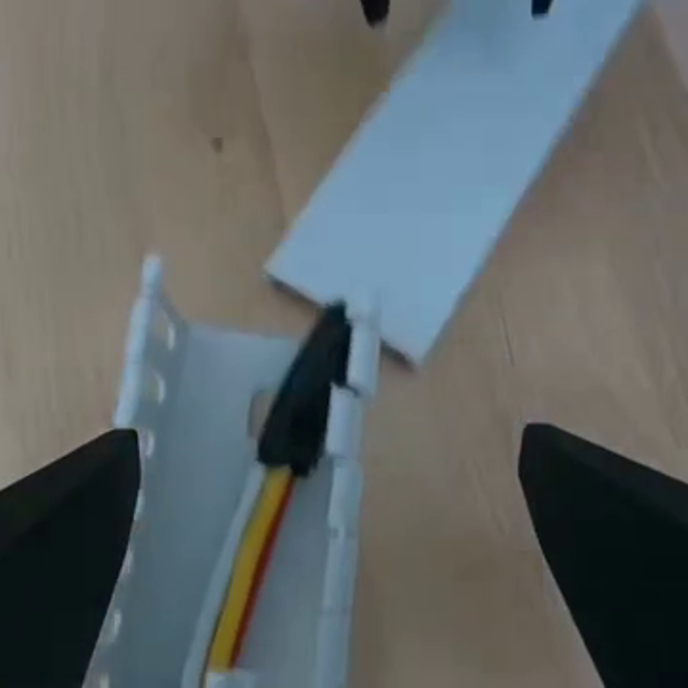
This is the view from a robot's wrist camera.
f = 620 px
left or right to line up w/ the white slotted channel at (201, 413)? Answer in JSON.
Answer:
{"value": "left"}
